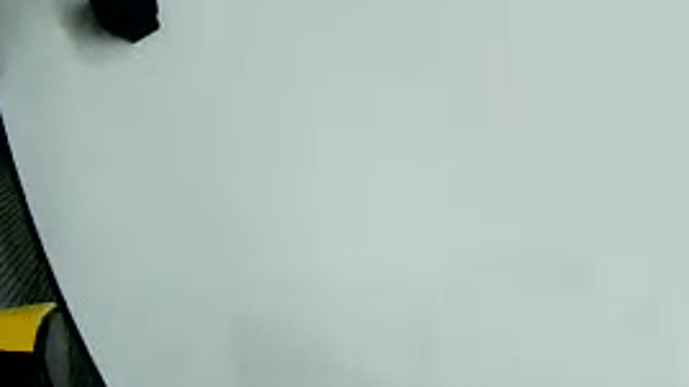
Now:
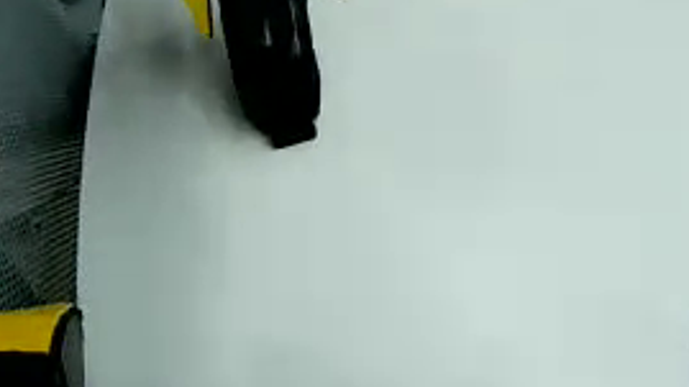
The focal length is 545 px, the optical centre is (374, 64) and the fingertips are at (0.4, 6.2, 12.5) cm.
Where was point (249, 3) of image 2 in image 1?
out of view
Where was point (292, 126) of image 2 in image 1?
[139, 23]
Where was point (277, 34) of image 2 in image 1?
out of view
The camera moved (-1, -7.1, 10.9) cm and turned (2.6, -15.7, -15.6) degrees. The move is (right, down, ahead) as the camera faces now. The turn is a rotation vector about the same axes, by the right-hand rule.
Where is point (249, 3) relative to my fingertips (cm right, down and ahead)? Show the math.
In image 1: out of view, so can't triangulate
Depth by eye ≈ 26.7 cm
Right of the camera ≈ -6.3 cm
Down from the camera ≈ -3.0 cm
From the fingertips = (right, down, depth) - fingertips = (-6.3, -3.0, 26.7) - (0.4, 6.2, 12.5) = (-6.7, -9.2, 14.2) cm
If I closed now, would that point be between the fingertips? no
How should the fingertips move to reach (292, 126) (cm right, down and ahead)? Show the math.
In image 1: (139, 23)
Lens distortion: too large to triangulate
Depth by eye ≈ 28.2 cm
Right of the camera = (x - centre x) × depth / focal length = (292 - 374) × 28.2 / 545 = -4.2 cm
Down from the camera = (y - centre y) × depth / focal length = (126 - 64) × 28.2 / 545 = 3.2 cm
From the fingertips = (right, down, depth) - fingertips = (-4.2, 3.2, 28.2) - (0.4, 6.2, 12.5) = (-4.6, -3.0, 15.7) cm
If I closed now, would that point be between the fingertips? no
